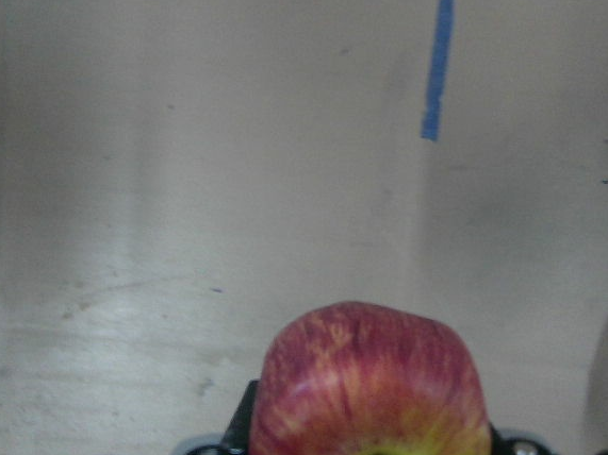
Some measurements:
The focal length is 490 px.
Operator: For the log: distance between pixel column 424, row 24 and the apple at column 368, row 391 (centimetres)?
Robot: 24.1 centimetres
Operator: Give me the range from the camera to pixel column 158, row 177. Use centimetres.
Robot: 29.5 centimetres
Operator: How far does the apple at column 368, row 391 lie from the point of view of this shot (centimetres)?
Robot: 10.6 centimetres
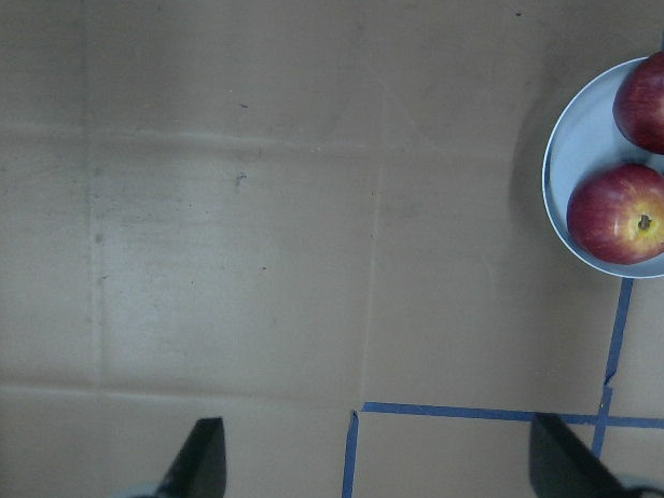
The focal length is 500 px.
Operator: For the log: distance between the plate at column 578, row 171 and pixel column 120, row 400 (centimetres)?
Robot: 46.7 centimetres
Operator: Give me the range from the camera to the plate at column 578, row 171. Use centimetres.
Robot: 42.8 centimetres
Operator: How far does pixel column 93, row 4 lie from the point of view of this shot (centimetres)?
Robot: 41.2 centimetres
